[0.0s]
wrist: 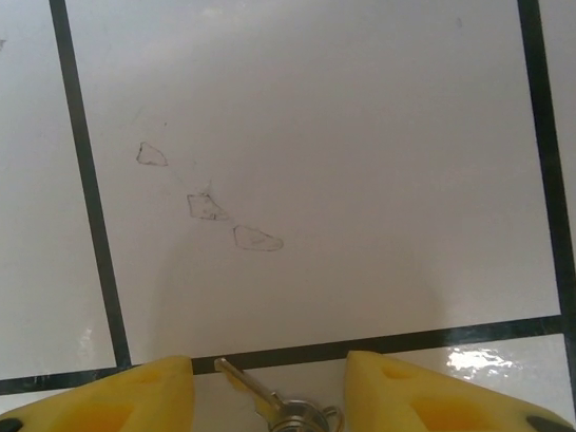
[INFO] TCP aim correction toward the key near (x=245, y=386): Left 0.2 inches, down 0.2 inches
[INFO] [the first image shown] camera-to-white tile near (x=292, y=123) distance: 3.6 inches
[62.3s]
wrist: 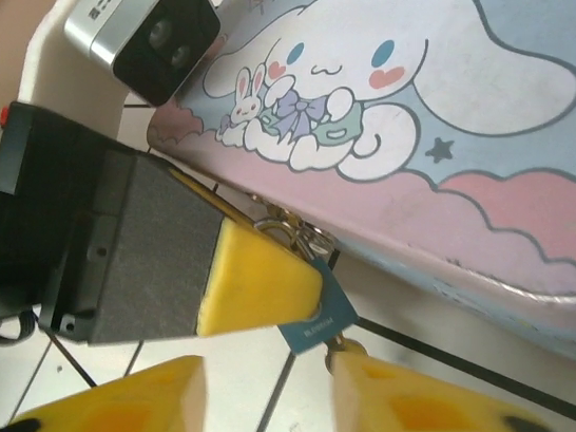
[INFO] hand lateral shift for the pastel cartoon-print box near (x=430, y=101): Right 1.5 inches
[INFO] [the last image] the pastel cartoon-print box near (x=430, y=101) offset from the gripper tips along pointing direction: 1.3 inches
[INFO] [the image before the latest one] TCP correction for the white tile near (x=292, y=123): Right 0.2 inches, up 2.0 inches
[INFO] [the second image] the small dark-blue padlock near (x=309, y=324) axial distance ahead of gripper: 1.5 inches
